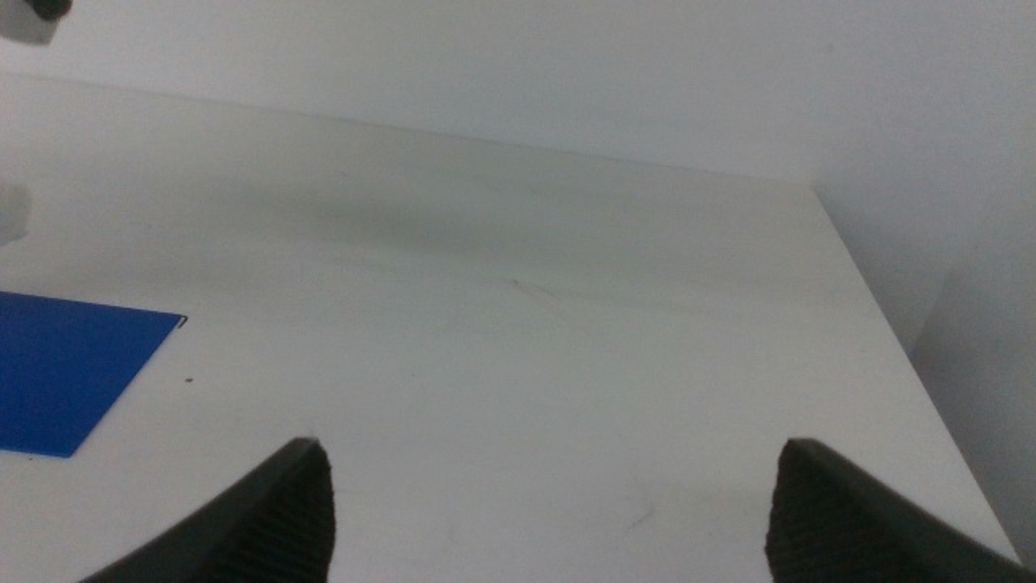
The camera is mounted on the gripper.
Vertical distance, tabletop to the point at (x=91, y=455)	0.0 inches
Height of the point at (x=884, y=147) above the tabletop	1.6 inches
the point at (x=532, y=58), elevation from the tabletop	3.0 inches
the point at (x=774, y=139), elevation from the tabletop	1.4 inches
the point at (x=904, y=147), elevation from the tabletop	1.7 inches
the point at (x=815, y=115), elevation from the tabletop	2.4 inches
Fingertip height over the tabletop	5.5 inches
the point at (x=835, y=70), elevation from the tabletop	3.8 inches
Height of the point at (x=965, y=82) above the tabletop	4.0 inches
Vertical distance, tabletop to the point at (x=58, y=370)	0.0 inches
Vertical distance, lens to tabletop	9.1 inches
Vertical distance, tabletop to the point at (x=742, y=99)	2.6 inches
